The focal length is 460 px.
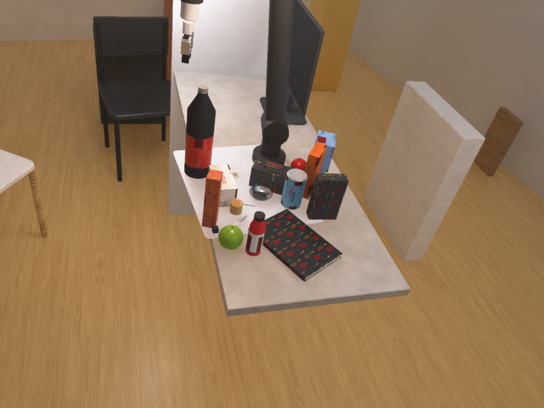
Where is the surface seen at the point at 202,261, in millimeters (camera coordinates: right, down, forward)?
(-365, 304, 2435)

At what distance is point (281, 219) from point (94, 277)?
49.40 inches

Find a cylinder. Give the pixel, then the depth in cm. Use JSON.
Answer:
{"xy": [236, 207], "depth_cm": 140.3}

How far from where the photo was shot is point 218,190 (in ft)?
4.169

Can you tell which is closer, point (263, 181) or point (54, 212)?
point (263, 181)

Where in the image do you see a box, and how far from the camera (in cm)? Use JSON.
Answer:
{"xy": [326, 196], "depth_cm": 141.1}

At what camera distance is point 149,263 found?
93.15 inches

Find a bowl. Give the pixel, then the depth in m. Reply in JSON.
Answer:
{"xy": [260, 192], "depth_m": 1.524}

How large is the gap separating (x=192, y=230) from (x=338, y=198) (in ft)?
4.433

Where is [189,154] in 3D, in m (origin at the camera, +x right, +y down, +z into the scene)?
(-0.266, -0.159, 1.481)

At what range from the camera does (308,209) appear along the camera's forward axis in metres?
1.467

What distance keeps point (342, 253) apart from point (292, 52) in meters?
0.894

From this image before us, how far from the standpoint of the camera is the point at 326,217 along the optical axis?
4.830 feet

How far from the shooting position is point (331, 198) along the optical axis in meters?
1.420

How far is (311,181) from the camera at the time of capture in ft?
4.914

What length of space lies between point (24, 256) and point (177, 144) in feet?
3.049

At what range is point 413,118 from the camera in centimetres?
252.1

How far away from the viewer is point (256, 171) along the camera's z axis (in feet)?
4.942

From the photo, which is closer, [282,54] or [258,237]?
[258,237]

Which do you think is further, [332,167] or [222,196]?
[332,167]
